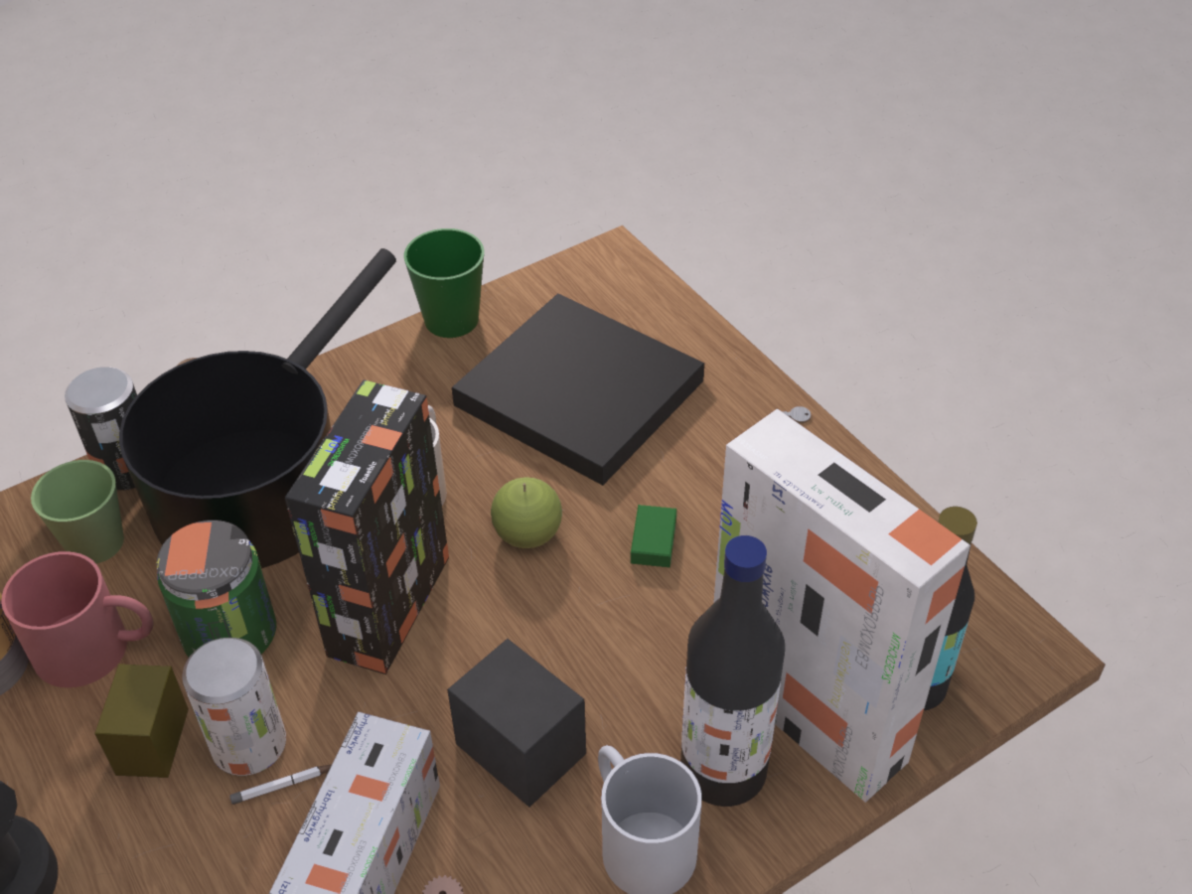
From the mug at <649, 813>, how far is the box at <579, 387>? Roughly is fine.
50 centimetres
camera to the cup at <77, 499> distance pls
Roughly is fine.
142 centimetres
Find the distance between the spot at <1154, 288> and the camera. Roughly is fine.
303 centimetres
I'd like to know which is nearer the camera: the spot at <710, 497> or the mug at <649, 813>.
The mug at <649, 813>
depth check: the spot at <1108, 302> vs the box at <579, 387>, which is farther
The spot at <1108, 302>
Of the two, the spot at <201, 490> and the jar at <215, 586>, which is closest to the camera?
The jar at <215, 586>
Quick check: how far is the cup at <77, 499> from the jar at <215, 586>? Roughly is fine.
27 centimetres
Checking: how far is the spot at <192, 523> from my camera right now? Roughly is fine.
128 centimetres
